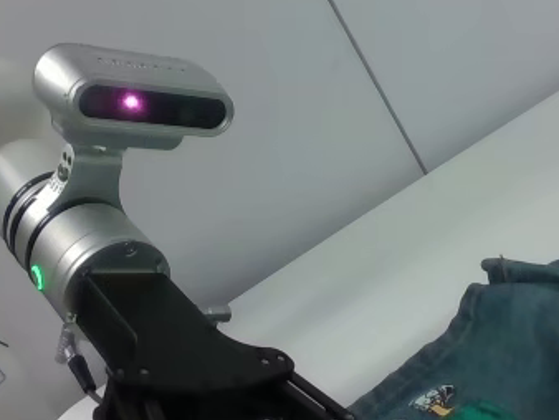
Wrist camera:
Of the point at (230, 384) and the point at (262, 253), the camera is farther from the point at (262, 253).
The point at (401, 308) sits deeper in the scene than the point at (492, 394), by 0.16 m.
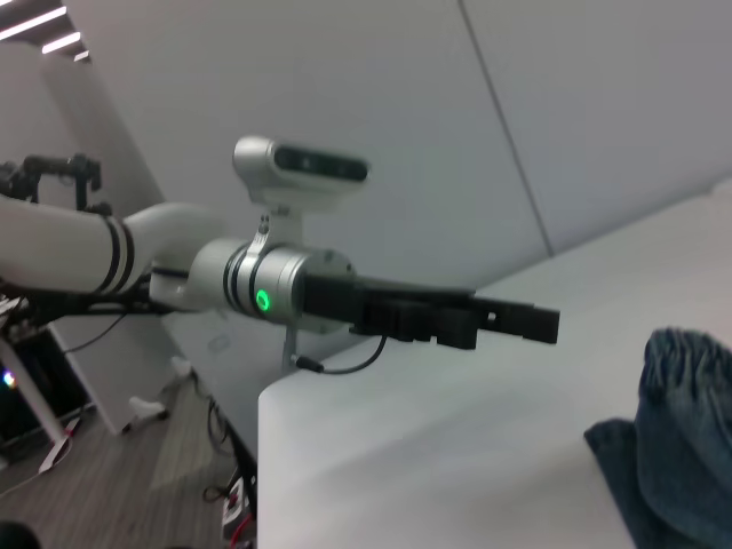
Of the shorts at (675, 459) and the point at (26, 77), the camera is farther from the point at (26, 77).
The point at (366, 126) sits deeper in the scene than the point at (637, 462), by 0.35 m.
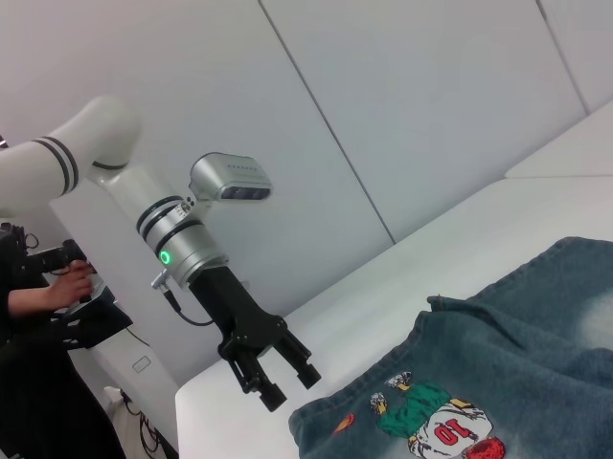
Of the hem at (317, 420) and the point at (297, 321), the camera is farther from the point at (297, 321).
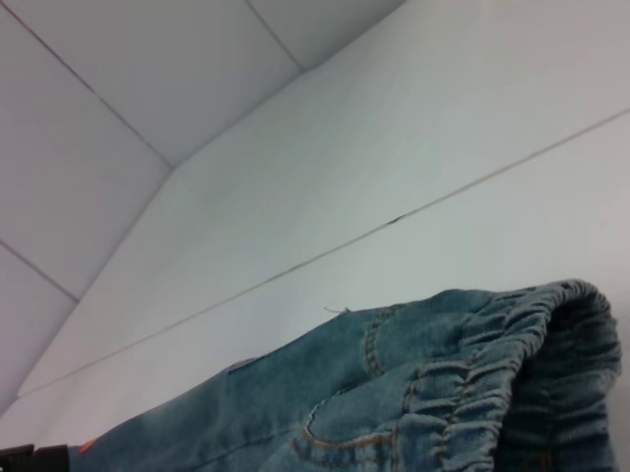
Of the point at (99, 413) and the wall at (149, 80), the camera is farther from the wall at (149, 80).
